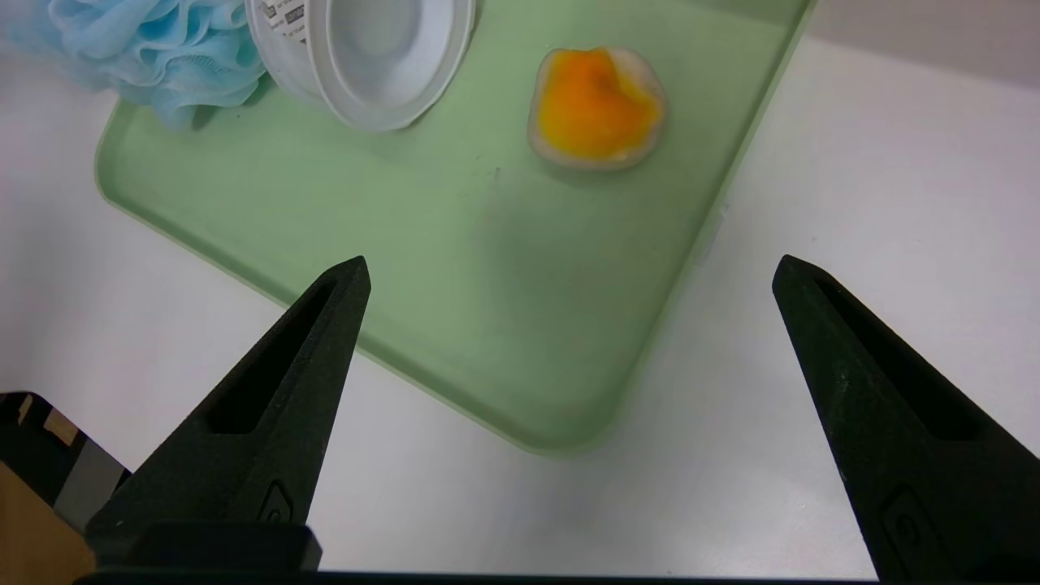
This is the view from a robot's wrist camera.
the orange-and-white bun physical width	6.0 cm
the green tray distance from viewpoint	26.3 cm
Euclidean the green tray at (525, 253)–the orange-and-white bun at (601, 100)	8.1 cm
